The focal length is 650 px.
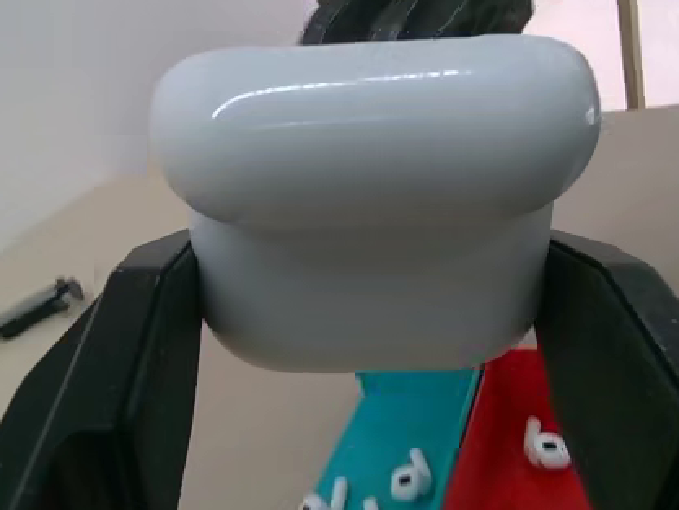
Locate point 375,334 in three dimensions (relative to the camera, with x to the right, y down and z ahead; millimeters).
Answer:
(5, 11, 93)

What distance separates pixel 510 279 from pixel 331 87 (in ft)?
0.12

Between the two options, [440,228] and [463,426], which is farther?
[463,426]

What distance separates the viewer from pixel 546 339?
0.10 meters

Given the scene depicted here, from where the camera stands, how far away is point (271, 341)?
93mm

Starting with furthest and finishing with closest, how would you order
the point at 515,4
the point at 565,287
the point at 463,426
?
the point at 463,426 > the point at 515,4 > the point at 565,287

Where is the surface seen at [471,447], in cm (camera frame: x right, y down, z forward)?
(5.3, 7.7, 26.7)

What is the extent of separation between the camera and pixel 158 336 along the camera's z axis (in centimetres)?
7.3

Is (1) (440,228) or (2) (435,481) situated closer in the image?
(1) (440,228)

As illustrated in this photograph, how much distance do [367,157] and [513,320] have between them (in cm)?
3.6

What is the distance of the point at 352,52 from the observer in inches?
2.92

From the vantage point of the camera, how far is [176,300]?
0.270 feet

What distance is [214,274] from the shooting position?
90 millimetres

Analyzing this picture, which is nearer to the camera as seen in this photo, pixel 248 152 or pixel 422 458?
pixel 248 152

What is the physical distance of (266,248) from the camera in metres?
0.09

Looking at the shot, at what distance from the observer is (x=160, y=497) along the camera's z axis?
0.07 meters

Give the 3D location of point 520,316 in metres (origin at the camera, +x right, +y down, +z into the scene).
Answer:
(0.025, 0.009, 0.093)

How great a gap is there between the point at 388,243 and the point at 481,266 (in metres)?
0.01

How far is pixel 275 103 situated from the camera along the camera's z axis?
70 mm

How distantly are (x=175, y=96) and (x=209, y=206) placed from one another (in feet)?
0.04

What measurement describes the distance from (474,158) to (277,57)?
0.083 ft

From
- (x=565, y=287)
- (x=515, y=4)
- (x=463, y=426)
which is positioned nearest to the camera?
(x=565, y=287)
